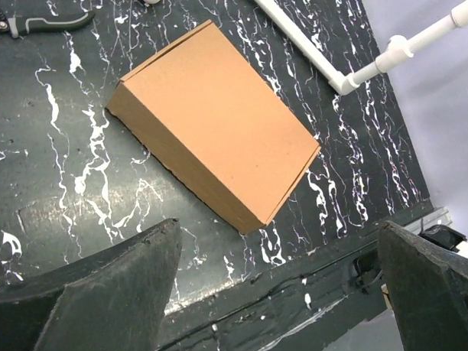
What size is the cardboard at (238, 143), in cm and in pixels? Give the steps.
Physical span ≈ 26.2 cm
Endpoints: (151, 57), (289, 193)
Span in pixels = √((289 - 151)² + (193 - 57)²) = 194 px
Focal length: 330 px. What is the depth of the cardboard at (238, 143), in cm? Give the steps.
Depth = focal length · physical span / span in pixels = 330 · 26.2 / 194 = 44.6 cm
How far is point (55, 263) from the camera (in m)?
0.361
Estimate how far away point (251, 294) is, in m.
0.497
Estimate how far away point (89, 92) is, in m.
0.423
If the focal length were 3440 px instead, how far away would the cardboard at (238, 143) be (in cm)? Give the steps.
Depth = focal length · physical span / span in pixels = 3440 · 26.2 / 194 = 464.6 cm
